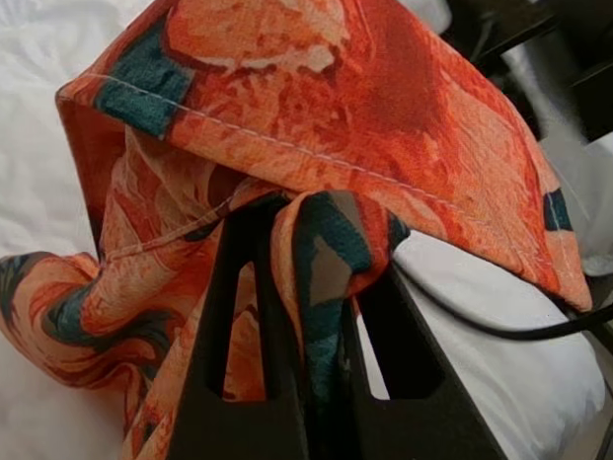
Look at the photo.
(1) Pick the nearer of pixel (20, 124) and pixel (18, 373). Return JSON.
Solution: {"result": "pixel (18, 373)"}
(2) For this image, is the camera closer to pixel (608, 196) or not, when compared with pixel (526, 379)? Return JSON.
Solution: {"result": false}
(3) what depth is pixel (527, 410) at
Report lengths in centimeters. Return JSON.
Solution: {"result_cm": 65.6}
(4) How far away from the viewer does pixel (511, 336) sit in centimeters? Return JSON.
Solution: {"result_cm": 68.9}
